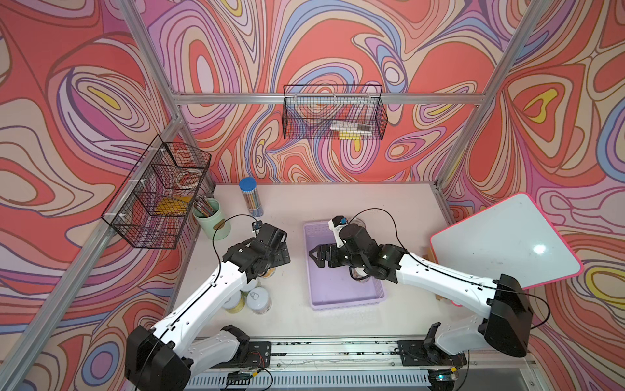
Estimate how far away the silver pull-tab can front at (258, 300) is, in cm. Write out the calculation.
Physical span ~ 8.2 cm
Edge pixels: (247, 306), (270, 295)
Span in pixels = sqrt((270 - 247)**2 + (306 - 295)**2) = 25 px
Focal length ~ 240 px
Depth = focal length * physical span / span in pixels = 240 * 8.2 / 25 = 78.7 cm
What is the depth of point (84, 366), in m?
0.576
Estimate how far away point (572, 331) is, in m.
0.625
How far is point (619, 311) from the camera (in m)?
0.531
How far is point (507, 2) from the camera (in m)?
0.713
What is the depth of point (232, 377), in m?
0.723
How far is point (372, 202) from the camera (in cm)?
116.7
